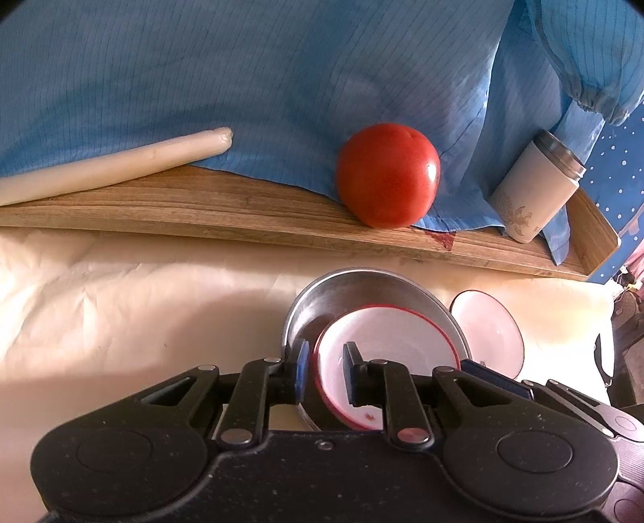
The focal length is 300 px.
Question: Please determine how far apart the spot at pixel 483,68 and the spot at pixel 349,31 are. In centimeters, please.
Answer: 9.2 centimeters

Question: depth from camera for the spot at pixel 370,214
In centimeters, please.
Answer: 19.2 centimeters

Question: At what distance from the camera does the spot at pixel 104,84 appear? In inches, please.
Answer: 5.0 inches

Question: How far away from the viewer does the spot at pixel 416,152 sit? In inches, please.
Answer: 6.7 inches

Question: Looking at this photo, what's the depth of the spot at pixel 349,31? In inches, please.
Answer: 5.6 inches

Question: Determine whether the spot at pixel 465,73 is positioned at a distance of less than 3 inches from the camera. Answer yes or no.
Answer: No

